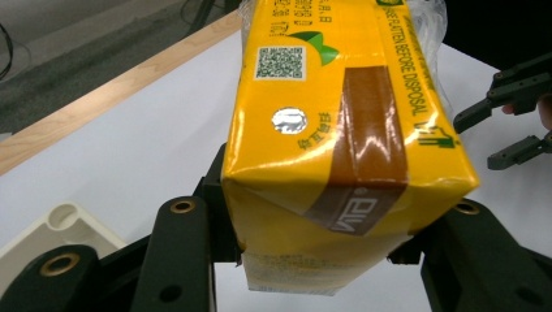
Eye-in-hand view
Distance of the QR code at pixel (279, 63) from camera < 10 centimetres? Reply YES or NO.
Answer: YES
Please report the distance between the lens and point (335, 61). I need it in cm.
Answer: 6.6 centimetres
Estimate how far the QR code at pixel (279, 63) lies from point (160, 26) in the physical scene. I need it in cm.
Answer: 166.6 centimetres
